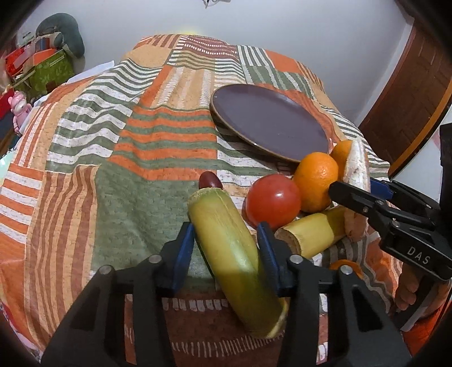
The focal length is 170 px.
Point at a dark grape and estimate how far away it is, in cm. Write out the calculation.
Pixel: (209, 179)
Opposite edges: (199, 180), (219, 180)
Size in the image = 219 − 199 = 20 px
Physical size ≈ 1.8 cm
Distance = focal length × physical size ÷ size in the image = 170 × 1.8 ÷ 20 = 15.3 cm
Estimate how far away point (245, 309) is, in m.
0.082
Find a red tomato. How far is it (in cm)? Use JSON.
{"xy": [273, 202], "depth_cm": 13.0}
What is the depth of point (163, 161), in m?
0.167
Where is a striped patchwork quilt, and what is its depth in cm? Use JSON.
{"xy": [127, 141], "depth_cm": 16.7}
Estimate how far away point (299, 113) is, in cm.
28.2
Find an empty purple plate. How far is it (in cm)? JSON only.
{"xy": [271, 121], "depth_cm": 24.8}
